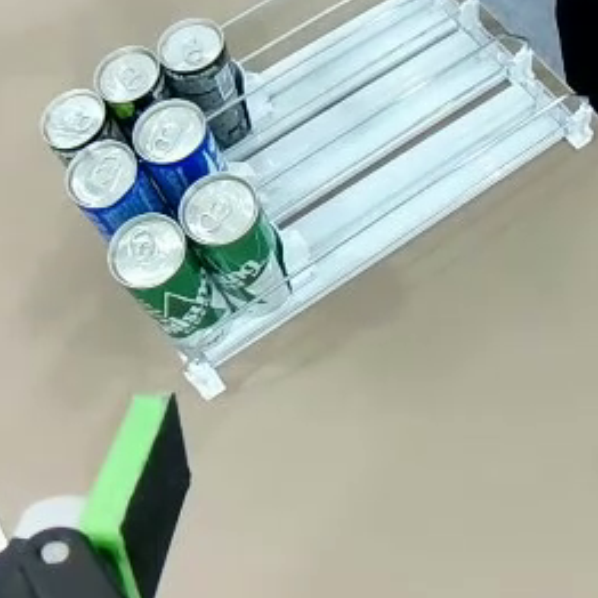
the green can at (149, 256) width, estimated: 42 mm
